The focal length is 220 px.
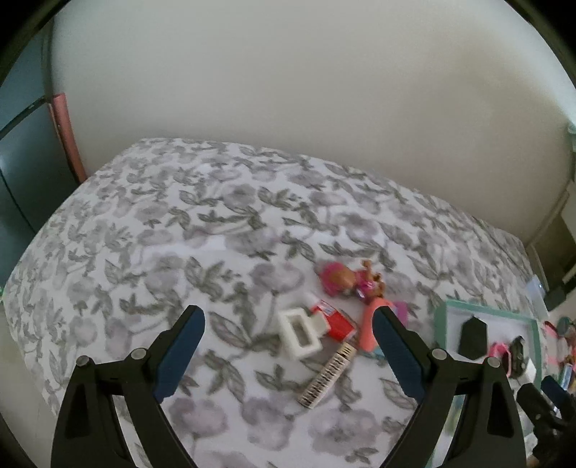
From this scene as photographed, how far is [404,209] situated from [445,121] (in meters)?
0.239

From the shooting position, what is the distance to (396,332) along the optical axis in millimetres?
85

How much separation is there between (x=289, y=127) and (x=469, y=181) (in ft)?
1.541

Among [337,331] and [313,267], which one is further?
[313,267]

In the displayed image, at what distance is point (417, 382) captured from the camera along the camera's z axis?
0.061 metres

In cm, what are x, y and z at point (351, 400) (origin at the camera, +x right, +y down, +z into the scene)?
(6.8, 16.2, 18.7)

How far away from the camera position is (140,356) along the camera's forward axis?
0.065m

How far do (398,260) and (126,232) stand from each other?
0.451 metres

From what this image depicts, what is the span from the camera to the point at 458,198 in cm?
43.1

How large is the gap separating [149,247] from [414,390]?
0.350 meters

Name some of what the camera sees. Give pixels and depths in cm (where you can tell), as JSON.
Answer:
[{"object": "black-and-white striped stick", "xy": [327, 374], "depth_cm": 18.9}, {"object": "salmon toy", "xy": [369, 329]}, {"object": "floral bed cover", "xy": [151, 230], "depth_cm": 31.7}]

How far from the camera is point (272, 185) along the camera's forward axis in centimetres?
40.2

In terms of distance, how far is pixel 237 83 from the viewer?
42.2cm

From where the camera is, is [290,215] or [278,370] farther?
[290,215]

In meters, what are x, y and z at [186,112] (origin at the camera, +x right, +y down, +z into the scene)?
(-0.292, -0.391, 0.508)

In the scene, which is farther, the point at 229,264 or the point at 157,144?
the point at 157,144

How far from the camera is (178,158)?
46.8 cm

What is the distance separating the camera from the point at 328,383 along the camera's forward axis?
0.184 meters
